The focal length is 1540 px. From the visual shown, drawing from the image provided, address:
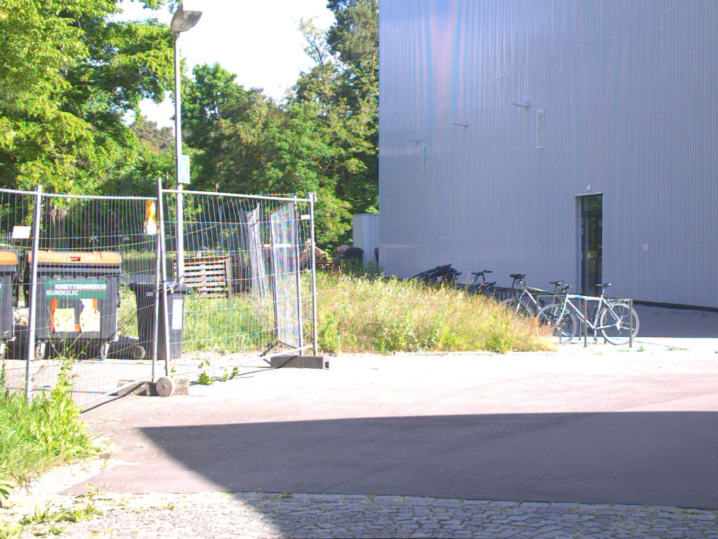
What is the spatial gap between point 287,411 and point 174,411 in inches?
40.8

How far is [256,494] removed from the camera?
30.4 feet

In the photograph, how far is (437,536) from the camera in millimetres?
7937

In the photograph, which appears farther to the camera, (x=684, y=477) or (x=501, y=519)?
(x=684, y=477)

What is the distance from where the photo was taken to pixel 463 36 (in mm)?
59059

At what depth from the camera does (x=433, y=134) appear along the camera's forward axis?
64.3 meters

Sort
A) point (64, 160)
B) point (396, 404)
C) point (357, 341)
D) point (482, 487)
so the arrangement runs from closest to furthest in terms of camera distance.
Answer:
point (482, 487) → point (396, 404) → point (357, 341) → point (64, 160)

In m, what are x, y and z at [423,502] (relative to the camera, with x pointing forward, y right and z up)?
(8.94, 0.38, -1.35)

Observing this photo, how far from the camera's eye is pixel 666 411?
13.7 m

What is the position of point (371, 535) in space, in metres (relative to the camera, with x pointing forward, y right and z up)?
(7.93, 0.07, -1.36)

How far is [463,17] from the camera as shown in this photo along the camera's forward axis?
194ft

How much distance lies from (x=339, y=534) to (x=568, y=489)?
186 centimetres

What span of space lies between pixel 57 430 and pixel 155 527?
284 centimetres

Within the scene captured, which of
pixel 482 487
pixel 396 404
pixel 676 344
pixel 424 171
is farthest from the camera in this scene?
pixel 424 171

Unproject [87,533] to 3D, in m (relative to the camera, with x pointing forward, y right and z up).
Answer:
(8.13, -1.43, -1.38)

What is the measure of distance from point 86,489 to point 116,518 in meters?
1.19

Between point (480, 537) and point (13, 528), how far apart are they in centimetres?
257

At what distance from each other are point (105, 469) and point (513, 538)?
379 cm

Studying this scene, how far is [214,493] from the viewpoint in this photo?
30.7 ft

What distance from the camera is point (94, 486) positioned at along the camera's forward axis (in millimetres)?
9755

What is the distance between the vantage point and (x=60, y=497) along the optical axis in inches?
374

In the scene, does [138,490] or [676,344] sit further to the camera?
[676,344]

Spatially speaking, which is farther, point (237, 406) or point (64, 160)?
point (64, 160)
